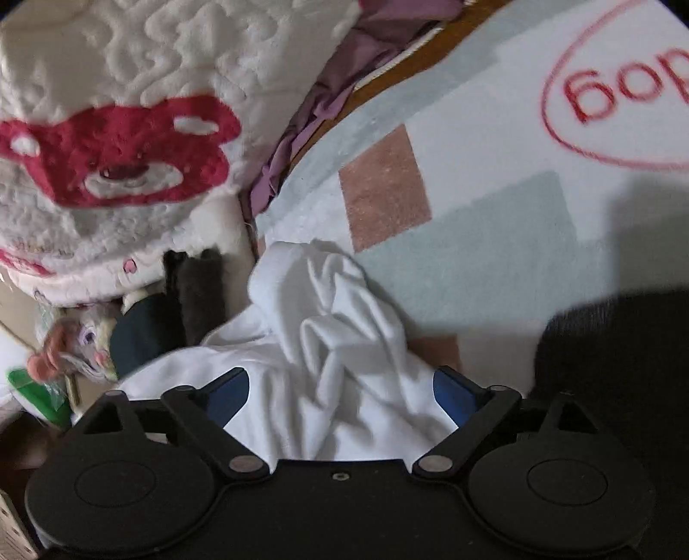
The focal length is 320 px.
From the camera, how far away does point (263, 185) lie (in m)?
0.317

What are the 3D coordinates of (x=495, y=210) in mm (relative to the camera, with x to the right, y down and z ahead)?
(73, -42, 137)

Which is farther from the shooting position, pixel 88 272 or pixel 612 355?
pixel 88 272

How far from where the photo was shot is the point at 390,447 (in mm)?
153

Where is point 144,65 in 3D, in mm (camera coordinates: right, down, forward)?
(-126, -149, 135)

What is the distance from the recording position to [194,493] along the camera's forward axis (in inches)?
1.78

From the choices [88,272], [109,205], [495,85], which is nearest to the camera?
[495,85]

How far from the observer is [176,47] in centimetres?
13.0

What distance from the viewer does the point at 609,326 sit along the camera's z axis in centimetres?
9.7

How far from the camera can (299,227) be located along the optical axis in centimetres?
27.8

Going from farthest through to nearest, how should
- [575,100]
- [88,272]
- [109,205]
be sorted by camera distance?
[88,272]
[109,205]
[575,100]

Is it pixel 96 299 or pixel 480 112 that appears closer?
pixel 480 112

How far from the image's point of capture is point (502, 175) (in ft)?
0.431

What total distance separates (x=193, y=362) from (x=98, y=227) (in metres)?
0.297

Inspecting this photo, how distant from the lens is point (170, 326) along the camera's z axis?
0.942 ft

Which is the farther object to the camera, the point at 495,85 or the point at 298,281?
the point at 298,281

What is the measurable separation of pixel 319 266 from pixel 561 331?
0.505 ft

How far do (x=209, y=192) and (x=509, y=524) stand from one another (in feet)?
1.278

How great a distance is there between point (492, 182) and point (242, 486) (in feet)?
0.506

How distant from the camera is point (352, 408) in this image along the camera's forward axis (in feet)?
0.592

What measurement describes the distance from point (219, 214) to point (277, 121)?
14.7 cm

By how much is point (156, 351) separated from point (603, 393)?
341 millimetres

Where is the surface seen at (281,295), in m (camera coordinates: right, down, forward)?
(-0.038, -0.002, 0.202)
